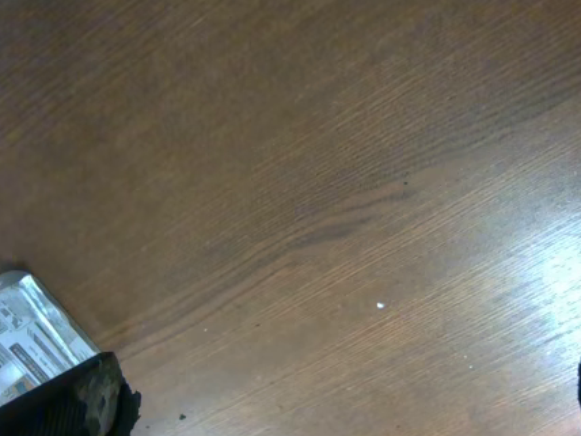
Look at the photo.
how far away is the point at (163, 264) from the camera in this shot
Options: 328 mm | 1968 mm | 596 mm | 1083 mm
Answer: 328 mm
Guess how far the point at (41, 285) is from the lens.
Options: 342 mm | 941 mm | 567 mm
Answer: 342 mm
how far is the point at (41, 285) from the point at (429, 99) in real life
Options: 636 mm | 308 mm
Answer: 308 mm
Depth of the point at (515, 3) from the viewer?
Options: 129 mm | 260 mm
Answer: 260 mm
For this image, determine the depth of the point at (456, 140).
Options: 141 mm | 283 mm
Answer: 283 mm
